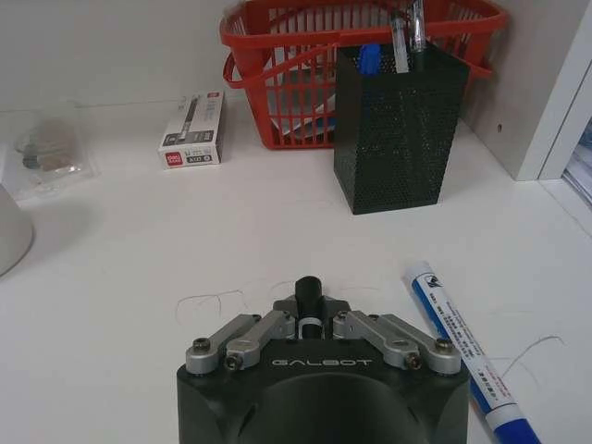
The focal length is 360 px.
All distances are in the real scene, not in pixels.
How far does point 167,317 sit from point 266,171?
172 mm

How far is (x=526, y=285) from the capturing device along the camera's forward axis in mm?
228

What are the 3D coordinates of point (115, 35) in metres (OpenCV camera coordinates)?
(-0.220, -0.237, 0.448)

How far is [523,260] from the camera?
0.24 meters

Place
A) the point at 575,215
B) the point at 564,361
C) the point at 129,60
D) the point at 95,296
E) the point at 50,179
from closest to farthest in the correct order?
the point at 564,361, the point at 95,296, the point at 575,215, the point at 50,179, the point at 129,60

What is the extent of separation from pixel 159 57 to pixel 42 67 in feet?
0.52

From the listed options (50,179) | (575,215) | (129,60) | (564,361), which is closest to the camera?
(564,361)

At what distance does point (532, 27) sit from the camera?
0.918 feet

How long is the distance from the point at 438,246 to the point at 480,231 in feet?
0.12

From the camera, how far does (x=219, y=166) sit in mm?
361

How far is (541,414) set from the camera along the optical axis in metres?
0.17

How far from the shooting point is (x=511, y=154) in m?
0.32

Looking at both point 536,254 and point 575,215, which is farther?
point 575,215

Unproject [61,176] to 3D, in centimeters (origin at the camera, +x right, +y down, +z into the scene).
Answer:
(-22.9, -4.9, 35.8)

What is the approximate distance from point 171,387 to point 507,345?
0.18 metres

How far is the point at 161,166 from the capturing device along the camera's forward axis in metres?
0.37

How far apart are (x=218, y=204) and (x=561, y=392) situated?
0.847ft

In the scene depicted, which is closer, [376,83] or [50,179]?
[376,83]

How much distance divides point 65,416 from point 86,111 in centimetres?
42.9

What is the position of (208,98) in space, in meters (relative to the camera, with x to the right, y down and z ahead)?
(-0.101, -0.154, 0.439)

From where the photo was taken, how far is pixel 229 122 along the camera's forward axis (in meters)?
0.43

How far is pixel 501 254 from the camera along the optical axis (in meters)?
0.25

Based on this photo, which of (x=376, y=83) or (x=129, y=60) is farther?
(x=129, y=60)
